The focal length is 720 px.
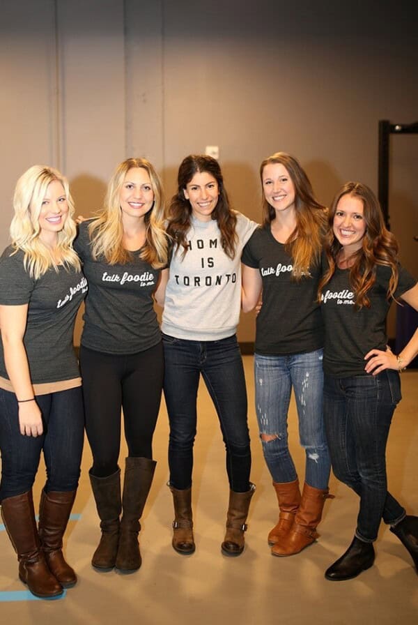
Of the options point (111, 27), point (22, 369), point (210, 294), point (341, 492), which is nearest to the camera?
point (22, 369)

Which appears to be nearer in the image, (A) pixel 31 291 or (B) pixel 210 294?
(A) pixel 31 291

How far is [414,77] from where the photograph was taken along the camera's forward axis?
6.78 meters

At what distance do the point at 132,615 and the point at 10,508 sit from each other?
0.55 m

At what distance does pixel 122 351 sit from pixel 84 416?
0.27 metres

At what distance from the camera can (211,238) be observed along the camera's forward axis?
2803 millimetres

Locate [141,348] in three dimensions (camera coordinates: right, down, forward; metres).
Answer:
(-0.25, 0.13, 2.64)

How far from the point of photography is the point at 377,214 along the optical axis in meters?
2.59

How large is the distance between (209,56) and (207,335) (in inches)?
174

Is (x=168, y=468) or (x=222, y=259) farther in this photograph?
(x=168, y=468)

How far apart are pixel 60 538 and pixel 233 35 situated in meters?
5.15

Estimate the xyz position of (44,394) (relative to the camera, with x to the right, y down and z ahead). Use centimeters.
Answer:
(-55, 27, 240)

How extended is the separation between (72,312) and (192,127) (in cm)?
443

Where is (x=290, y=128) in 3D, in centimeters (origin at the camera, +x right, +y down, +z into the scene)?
(75, -170, 667)

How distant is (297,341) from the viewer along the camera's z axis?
8.93 ft

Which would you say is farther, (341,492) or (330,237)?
(341,492)

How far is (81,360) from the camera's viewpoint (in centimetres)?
262

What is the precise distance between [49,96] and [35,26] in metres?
0.59

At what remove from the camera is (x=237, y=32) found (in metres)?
6.49

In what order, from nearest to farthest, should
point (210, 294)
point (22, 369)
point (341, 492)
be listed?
point (22, 369), point (210, 294), point (341, 492)

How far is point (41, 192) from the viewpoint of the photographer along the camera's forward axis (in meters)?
2.34

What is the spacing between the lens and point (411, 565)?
9.07ft

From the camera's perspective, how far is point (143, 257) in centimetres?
263
